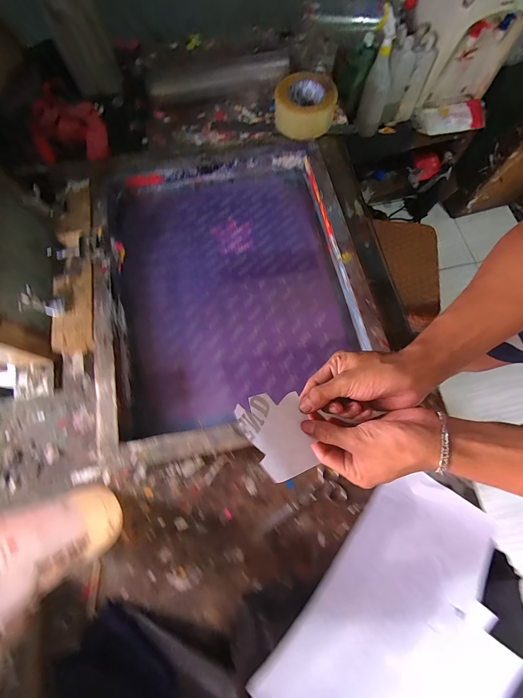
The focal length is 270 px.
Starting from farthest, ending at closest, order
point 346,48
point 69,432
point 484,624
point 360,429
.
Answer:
point 346,48, point 69,432, point 484,624, point 360,429

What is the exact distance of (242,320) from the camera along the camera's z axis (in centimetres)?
48.5

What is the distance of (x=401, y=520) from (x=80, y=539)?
38.6 cm

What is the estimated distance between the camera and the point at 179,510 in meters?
0.399

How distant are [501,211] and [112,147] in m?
1.480

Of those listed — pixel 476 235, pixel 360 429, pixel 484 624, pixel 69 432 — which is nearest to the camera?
pixel 360 429

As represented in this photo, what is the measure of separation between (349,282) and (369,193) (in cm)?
97.5

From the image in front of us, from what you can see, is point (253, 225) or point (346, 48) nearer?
point (253, 225)

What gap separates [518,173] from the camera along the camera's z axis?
3.486ft

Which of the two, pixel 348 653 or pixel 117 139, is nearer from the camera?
pixel 348 653

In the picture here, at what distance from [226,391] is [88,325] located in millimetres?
245

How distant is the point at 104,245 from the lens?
0.457 m

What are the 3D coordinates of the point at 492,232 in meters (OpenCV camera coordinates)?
(0.987, -0.498, 1.171)

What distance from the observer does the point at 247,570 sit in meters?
0.374

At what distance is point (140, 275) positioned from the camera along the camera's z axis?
1.622ft

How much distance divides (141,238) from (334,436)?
493mm

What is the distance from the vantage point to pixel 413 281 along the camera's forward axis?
69.1 centimetres

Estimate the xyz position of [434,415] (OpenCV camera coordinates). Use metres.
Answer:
(0.164, 0.063, 0.259)

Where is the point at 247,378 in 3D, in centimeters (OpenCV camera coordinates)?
(-2.3, 4.9, 45.4)

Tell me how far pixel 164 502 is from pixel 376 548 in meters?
0.290

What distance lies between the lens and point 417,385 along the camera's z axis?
0.269m

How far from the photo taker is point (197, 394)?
445mm

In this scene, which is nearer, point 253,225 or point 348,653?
point 348,653
